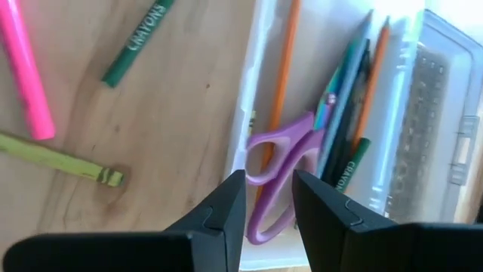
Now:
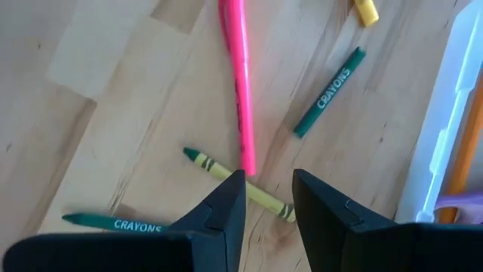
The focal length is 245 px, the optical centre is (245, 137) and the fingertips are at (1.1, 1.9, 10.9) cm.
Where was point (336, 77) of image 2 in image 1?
[147, 14]
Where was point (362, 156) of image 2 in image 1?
[189, 103]
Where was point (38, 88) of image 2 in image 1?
out of view
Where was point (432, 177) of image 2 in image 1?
[243, 114]
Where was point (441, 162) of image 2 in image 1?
[250, 98]
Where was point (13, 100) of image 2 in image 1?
out of view
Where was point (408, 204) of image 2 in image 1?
[234, 144]
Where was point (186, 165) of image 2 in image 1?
out of view
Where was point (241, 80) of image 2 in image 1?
[3, 13]
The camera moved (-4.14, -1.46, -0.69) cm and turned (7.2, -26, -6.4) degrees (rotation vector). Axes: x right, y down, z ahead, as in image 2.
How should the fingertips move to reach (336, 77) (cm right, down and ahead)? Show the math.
In image 1: (147, 14)
Lens distortion: small
Without the rotation = (147, 14) rotated by (-7.2, 26, 6.4) degrees = (276, 53)
Disparity in x = 276 - 336 = -60 px
Pixels from centre = 276 - 245 = 31 px
Depth = (focal length · move right - pixels from centre · move ahead) / disparity = (245 · (-4.14) - 31 · (-0.69)) / (-60) = (-1014.3 - (-21.39)) / (-60) = -992.91 / (-60) = 16.5 cm
Right of the camera = (x - centre x) · depth / focal length = (336 - 245) · 16.5 / 245 = 6.1 cm
Down from the camera = (y - centre y) · depth / focal length = (77 - 137) · 16.5 / 245 = -4.0 cm
From the fingertips = (right, down, depth) - fingertips = (6.1, -4.0, 16.5) - (1.1, 1.9, 10.9) = (5.0, -5.9, 5.6) cm
Would the fingertips close on that exact spot? no
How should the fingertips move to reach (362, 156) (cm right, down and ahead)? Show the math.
In image 1: (189, 103)
Lens distortion: small
Without the rotation = (189, 103) rotated by (-7.2, 26, 6.4) degrees = (304, 135)
Disparity in x = 304 - 362 = -58 px
Pixels from centre = 304 - 245 = 59 px
Depth = (focal length · move right - pixels from centre · move ahead) / disparity = (245 · (-4.14) - 59 · (-0.69)) / (-58) = (-1014.3 - (-40.71)) / (-58) = -973.59 / (-58) = 16.8 cm
Right of the camera = (x - centre x) · depth / focal length = (362 - 245) · 16.8 / 245 = 8.0 cm
Down from the camera = (y - centre y) · depth / focal length = (156 - 137) · 16.8 / 245 = 1.3 cm
From the fingertips = (right, down, depth) - fingertips = (8.0, 1.3, 16.8) - (1.1, 1.9, 10.9) = (6.9, -0.6, 5.9) cm
Would the fingertips close on that exact spot? no
